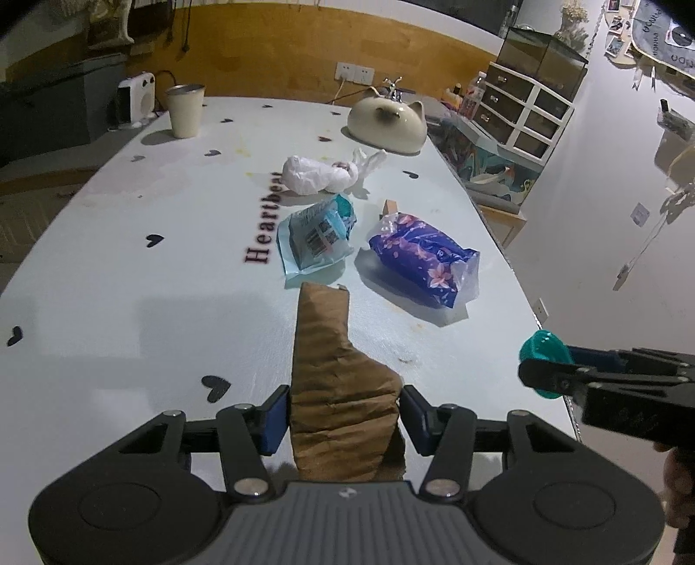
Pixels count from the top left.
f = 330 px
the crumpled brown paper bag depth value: 13 cm
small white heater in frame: yep
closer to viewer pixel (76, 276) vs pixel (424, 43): pixel (76, 276)
